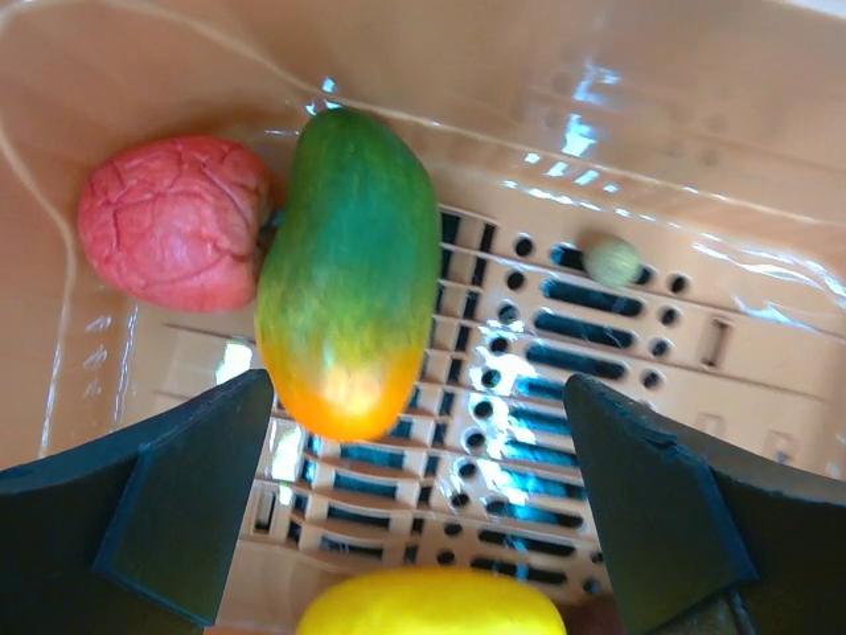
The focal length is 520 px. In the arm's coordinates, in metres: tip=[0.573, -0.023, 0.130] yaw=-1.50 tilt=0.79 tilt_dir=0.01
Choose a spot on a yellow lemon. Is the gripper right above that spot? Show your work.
Yellow lemon: pixel (410, 601)
Spot straight below the gripper: (413, 366)
Gap right in the image ≈ 0.000 m
Gap up in the image ≈ -0.106 m
Image right, in the arm's axes = (cos(yaw), sin(yaw)) = (cos(-1.50), sin(-1.50)) = (0.071, -0.997)
Image up, in the arm's axes = (-sin(yaw), cos(yaw)) = (0.997, 0.071)
Move = gap right × image right + gap up × image up = 0.000 × (0.071, -0.997) + (-0.106) × (0.997, 0.071) = (-0.106, -0.008) m
Goal = tip + move = (0.573, -0.023) + (-0.106, -0.008) = (0.467, -0.031) m
Distance to move = √((-0.106)² + (-0.008)²) = 0.106 m
Lined up (within 0.02 m)? 0.106 ≥ 0.02, so no
